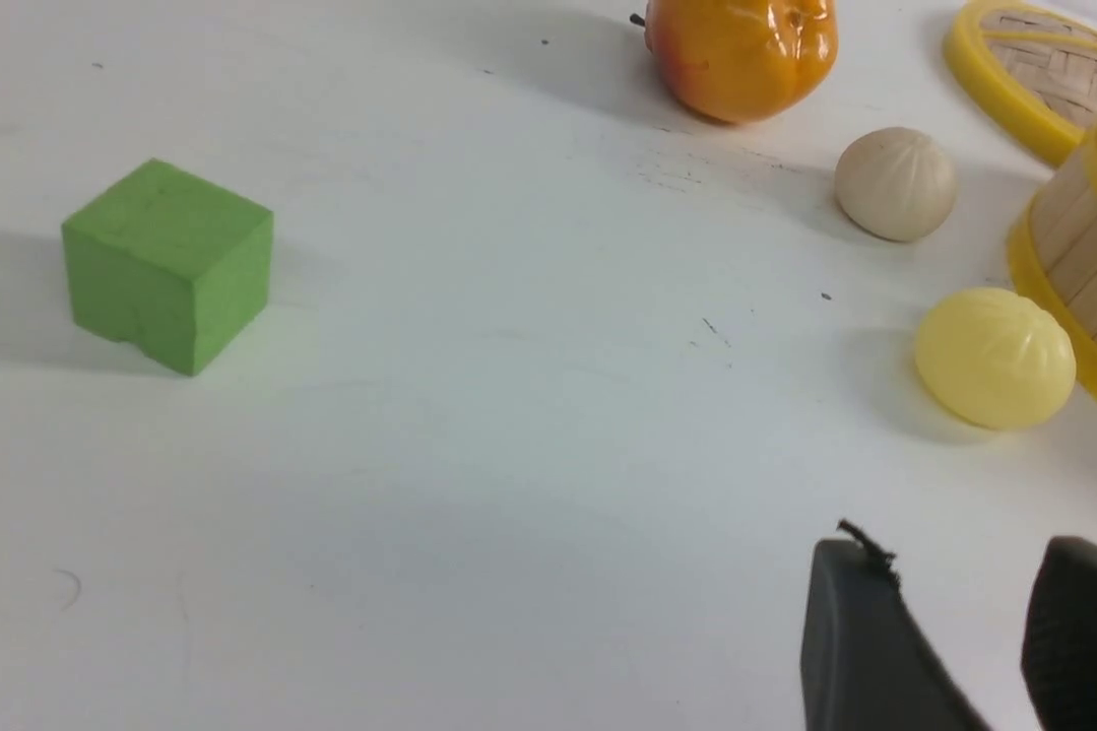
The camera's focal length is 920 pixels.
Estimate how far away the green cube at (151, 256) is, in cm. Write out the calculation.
True span ~ 5.4 cm
Endpoints: (68, 218), (262, 308)
Apparent span = sqrt((262 - 68)**2 + (308 - 218)**2) = 214 px
Depth = focal length * true span / apparent span = 920 * 5.4 / 214 = 23.2 cm
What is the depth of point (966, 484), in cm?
30.8
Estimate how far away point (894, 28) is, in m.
0.581
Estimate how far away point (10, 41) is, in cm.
30.9
